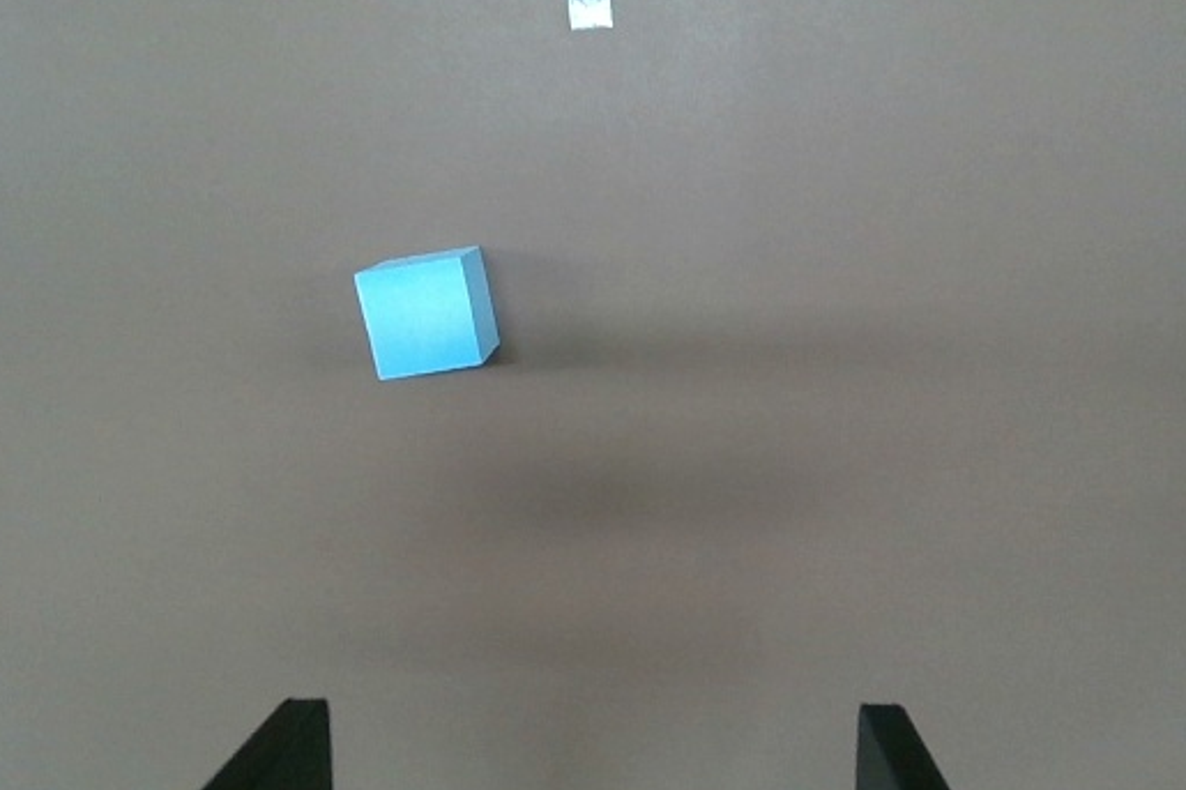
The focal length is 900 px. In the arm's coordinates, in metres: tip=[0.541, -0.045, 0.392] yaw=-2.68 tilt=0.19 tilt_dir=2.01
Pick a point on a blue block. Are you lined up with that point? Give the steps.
Blue block: pixel (424, 305)
Going straight down, the gripper lands at: (639, 302)
Gap right in the picture ~ -0.117 m
Gap up in the picture ~ 0.012 m
Picture right, in the arm's axes = (cos(yaw), sin(yaw)) = (cos(-2.68), sin(-2.68)) = (-0.895, -0.445)
Picture up, in the arm's axes = (-sin(yaw), cos(yaw)) = (0.445, -0.895)
Move = gap right * picture right + gap up * picture up = -0.117 * (-0.895, -0.445) + 0.012 * (0.445, -0.895) = (0.110, 0.041) m
Target = tip + move = (0.541, -0.045) + (0.110, 0.041) = (0.651, -0.004) m
Distance to move = sqrt(0.110**2 + 0.041**2) = 0.117 m
Lined up (within 0.02 m)? 0.117 >= 0.02, so no
